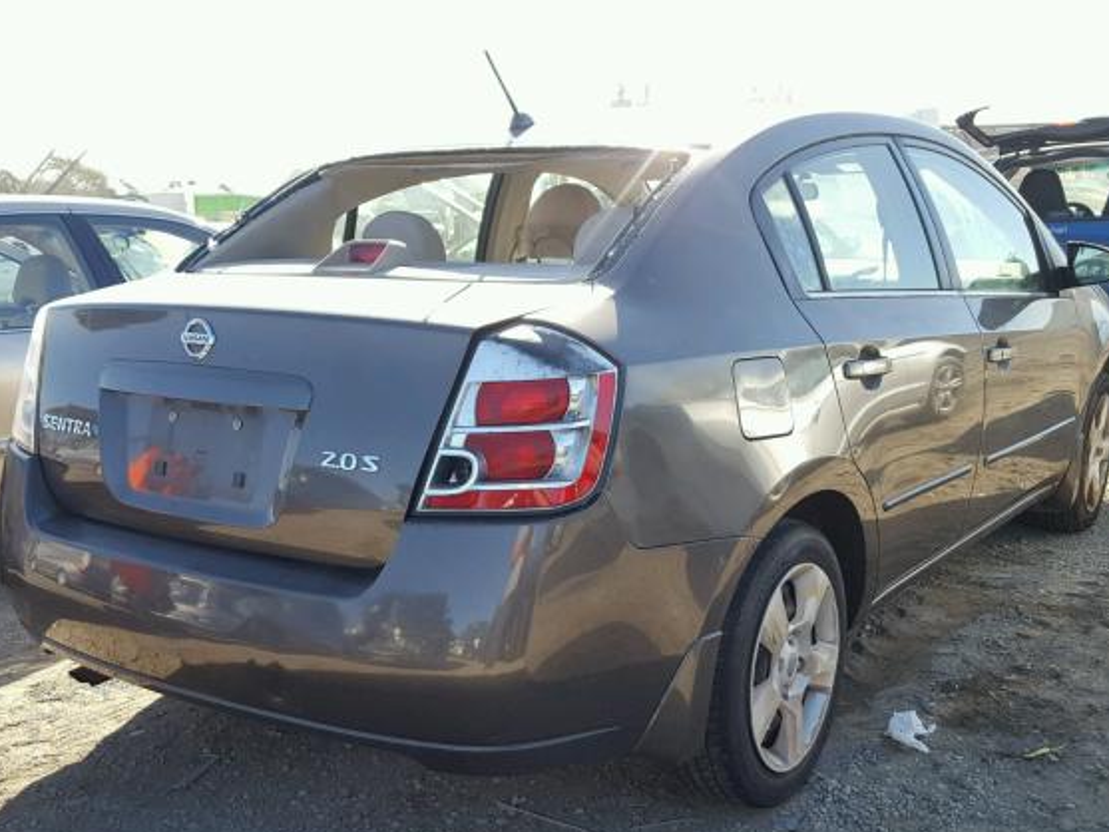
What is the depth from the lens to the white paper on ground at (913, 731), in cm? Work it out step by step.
Edge pixels: (888, 718), (933, 733)
Actual span across the view ≈ 13.0 cm
Span in the image = √((933 − 888)² + (733 − 718)²) = 47 px
Focal length ≈ 1200 px
Distance from the camera = focal length × actual span ÷ span in the image = 1200 × 13.0 ÷ 47 = 331.9 cm
